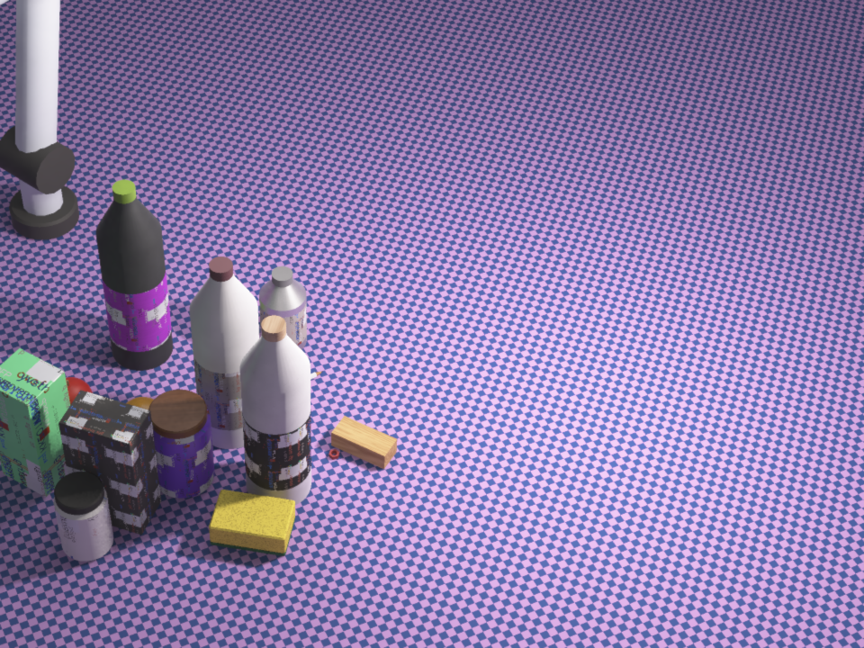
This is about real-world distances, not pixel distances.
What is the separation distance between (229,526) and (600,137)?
1026 mm

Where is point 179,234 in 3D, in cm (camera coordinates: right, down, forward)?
(-39.4, -14.0, 252.8)

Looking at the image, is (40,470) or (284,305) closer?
(40,470)

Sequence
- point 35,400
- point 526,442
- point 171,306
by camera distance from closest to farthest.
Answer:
point 35,400
point 526,442
point 171,306

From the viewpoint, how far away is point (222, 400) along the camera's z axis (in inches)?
85.06

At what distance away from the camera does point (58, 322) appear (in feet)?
7.82

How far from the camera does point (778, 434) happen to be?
2301 millimetres

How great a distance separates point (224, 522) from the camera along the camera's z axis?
210.0 cm

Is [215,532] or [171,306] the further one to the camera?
[171,306]

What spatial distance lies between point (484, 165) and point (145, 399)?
764mm

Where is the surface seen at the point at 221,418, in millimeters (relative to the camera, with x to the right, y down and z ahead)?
(-284, 127, 2188)

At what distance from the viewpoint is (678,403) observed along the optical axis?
2.33 meters

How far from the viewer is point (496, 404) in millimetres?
2315

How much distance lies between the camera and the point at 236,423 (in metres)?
2.20

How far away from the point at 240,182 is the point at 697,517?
36.76 inches

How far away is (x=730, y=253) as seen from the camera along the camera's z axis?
2559 millimetres

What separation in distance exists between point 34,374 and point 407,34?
3.726ft
